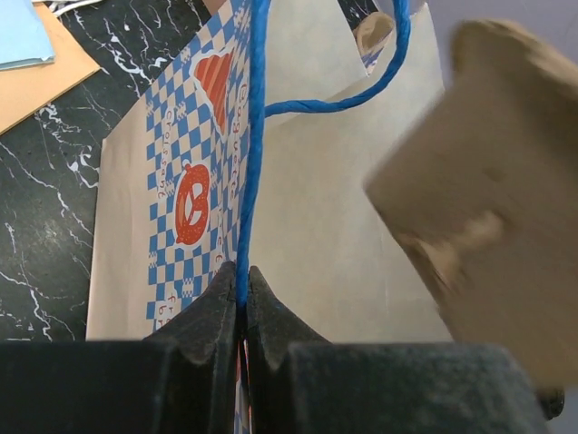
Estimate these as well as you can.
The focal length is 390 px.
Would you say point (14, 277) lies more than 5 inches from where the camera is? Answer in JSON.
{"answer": true}

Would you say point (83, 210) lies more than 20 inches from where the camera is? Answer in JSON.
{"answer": false}

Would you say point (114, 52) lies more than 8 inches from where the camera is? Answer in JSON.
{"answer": true}

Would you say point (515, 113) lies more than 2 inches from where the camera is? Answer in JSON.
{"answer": true}

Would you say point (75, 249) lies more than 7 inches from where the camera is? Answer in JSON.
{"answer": true}

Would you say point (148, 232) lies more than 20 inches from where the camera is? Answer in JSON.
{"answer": false}

